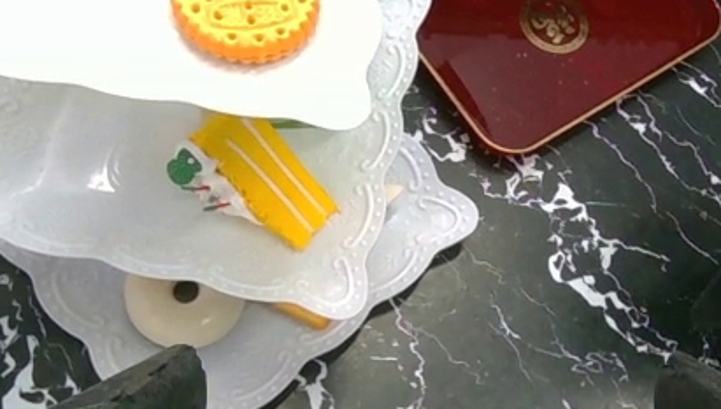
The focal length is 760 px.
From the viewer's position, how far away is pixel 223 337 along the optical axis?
0.469 m

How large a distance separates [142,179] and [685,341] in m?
0.370

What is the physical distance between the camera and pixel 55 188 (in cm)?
35.2

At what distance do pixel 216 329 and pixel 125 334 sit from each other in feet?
0.175

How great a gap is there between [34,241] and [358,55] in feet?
0.572

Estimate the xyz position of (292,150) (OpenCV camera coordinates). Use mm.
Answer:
(-33, -26, 386)

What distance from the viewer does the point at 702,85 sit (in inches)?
22.97

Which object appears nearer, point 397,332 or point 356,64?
point 356,64

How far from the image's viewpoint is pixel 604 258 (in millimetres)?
521

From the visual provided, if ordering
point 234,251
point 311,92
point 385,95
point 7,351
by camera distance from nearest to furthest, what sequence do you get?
point 311,92 → point 234,251 → point 385,95 → point 7,351

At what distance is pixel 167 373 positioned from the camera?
0.432 feet

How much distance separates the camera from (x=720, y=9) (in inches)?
23.14

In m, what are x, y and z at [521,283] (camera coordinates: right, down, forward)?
(0.111, 0.054, 0.510)

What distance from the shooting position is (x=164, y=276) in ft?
1.127

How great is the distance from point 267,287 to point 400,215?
172mm

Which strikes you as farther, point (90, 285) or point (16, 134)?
point (90, 285)

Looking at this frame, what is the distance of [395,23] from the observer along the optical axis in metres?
0.409

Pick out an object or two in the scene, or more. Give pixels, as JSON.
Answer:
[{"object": "stand", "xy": [148, 106]}]
